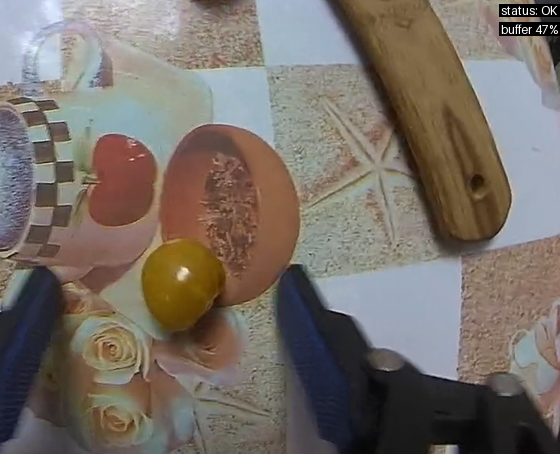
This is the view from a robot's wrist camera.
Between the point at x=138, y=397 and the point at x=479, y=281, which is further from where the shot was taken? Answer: the point at x=479, y=281
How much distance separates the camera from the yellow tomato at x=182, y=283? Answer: 106mm
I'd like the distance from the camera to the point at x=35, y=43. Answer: 110mm
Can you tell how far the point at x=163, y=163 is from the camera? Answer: 122mm
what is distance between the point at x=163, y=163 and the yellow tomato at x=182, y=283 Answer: 37mm
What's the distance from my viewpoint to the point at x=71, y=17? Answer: 113mm
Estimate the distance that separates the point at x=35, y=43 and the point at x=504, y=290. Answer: 182mm
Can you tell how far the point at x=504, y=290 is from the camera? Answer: 148mm
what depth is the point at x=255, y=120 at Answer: 128mm
